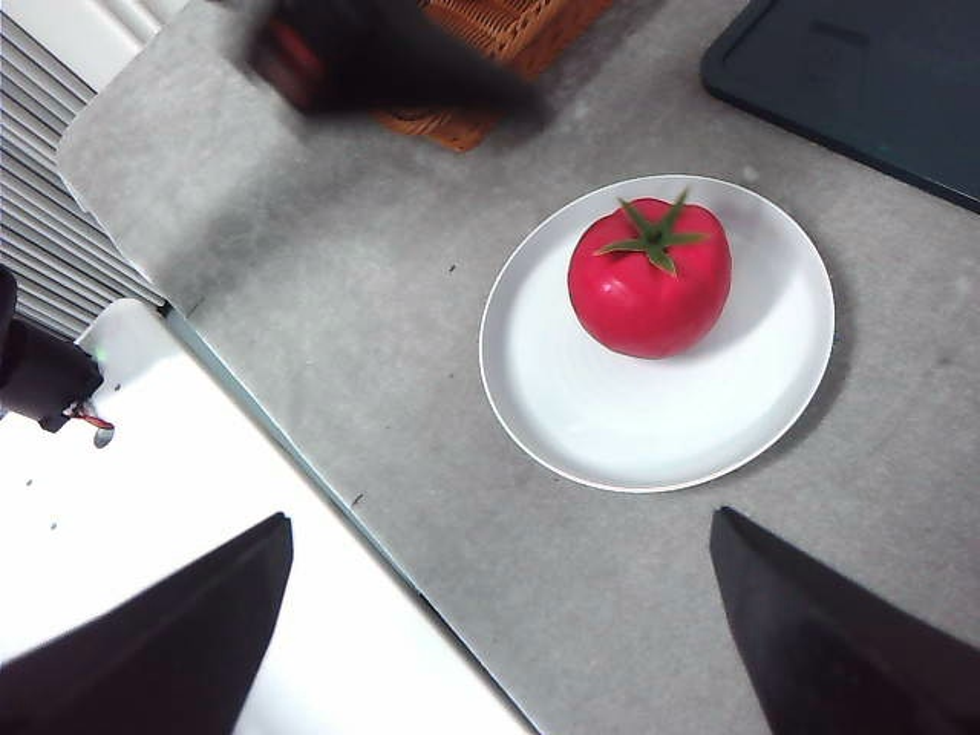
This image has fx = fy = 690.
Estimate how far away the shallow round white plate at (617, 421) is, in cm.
35.5
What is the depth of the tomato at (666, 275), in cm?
32.8
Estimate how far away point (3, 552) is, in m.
0.50
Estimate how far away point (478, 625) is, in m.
0.35
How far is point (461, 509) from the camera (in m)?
0.38
